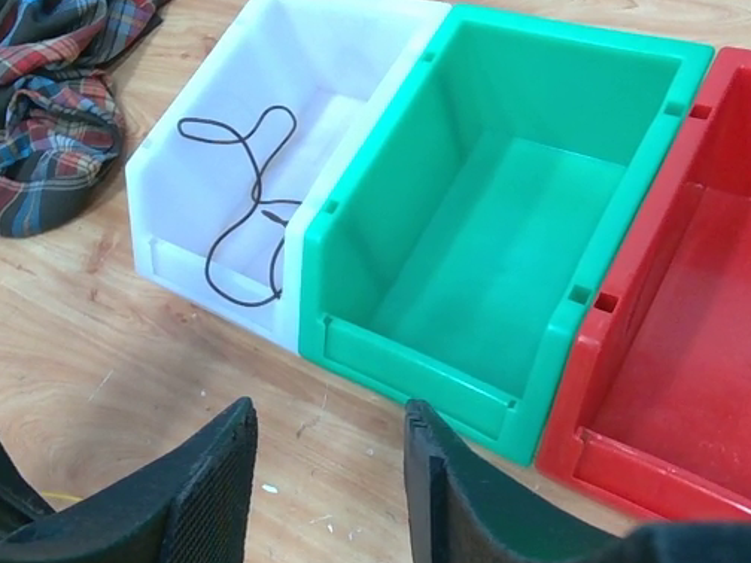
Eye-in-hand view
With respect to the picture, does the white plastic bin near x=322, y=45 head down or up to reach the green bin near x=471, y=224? down
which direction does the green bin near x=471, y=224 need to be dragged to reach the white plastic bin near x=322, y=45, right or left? left
